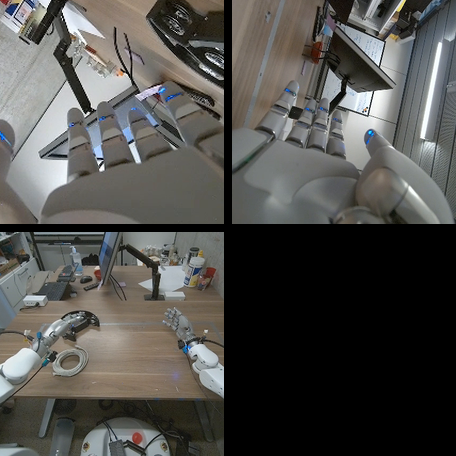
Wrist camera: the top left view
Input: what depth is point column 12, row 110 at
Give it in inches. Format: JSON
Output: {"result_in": 75.4}
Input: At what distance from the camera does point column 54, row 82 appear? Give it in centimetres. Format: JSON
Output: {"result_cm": 231.0}
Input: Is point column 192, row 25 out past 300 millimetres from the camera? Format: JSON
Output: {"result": true}
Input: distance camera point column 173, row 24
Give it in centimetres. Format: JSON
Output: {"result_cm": 38.3}
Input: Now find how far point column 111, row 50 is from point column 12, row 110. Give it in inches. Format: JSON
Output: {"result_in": 47.1}
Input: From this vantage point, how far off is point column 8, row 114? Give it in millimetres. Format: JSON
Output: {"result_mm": 1900}
